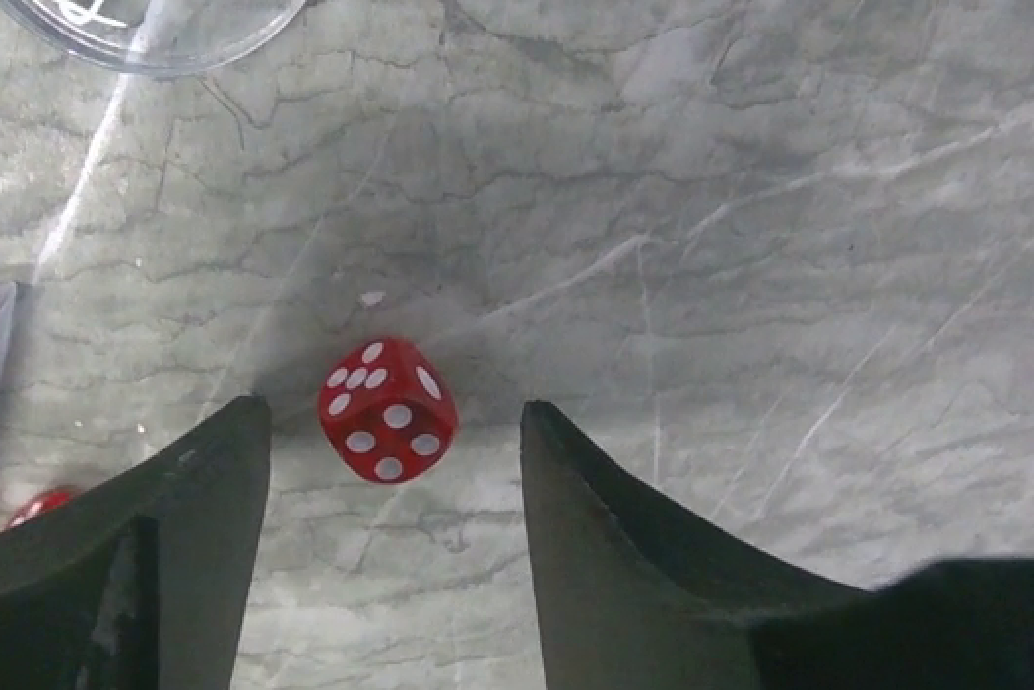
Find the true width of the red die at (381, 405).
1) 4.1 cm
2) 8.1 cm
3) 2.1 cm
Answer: 3
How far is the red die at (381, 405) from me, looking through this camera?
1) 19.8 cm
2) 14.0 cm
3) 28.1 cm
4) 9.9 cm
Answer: 2
